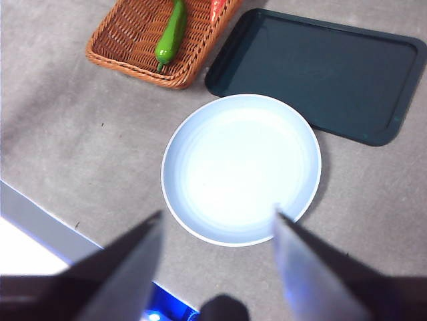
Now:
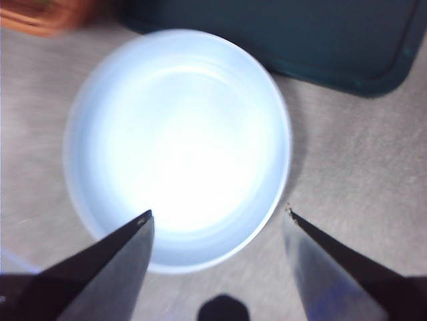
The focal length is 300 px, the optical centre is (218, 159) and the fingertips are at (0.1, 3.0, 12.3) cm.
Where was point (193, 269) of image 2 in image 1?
[245, 245]
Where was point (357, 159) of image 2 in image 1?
[366, 183]
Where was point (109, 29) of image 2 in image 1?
[199, 92]
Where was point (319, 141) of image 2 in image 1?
[339, 170]
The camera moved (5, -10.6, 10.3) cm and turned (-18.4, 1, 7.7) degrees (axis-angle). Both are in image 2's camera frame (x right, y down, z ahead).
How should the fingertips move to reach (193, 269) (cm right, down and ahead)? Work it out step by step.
In image 1: (245, 245)
Lens distortion: small
Without the rotation = (245, 245) rotated by (18.4, -1, -7.7) degrees = (243, 143)
Parallax in y = 143 - 269 = -126 px
Pixels from centre = 143 - 159 = -16 px
Depth = (focal length × move down - pixels from centre × move ahead) / parallax = (300 × (-10.6) - (-16) × 10.3) / (-126) = (-3180 - (-164.8)) / (-126) = -3015.2 / (-126) = 23.9 cm
Right of the camera = (x - centre x) × depth / focal length = (193 - 218) × 23.9 / 300 = -2.0 cm
Down from the camera = (y - centre y) × depth / focal length = (269 - 159) × 23.9 / 300 = 8.8 cm
Offset = (right, down, depth) - fingertips = (-2.0, 8.8, 23.9) - (0.1, 3.0, 12.3) = (-2.1, 5.8, 11.6) cm
Between the fingers? no
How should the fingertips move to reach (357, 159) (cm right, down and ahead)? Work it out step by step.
In image 1: (366, 183)
Lens distortion: small
Without the rotation = (366, 183) rotated by (18.4, -1, -7.7) degrees = (360, 65)
Parallax in y = 65 - 159 = -94 px
Pixels from centre = 65 - 159 = -94 px
Depth = (focal length × move down - pixels from centre × move ahead) / parallax = (300 × (-10.6) - (-94) × 10.3) / (-94) = (-3180 - (-968.2)) / (-94) = -2211.8 / (-94) = 23.5 cm
Right of the camera = (x - centre x) × depth / focal length = (357 - 218) × 23.5 / 300 = 10.9 cm
Down from the camera = (y - centre y) × depth / focal length = (159 - 159) × 23.5 / 300 = 0.0 cm
Offset = (right, down, depth) - fingertips = (10.9, 0.0, 23.5) - (0.1, 3.0, 12.3) = (10.8, -3.0, 11.2) cm
Between the fingers? no
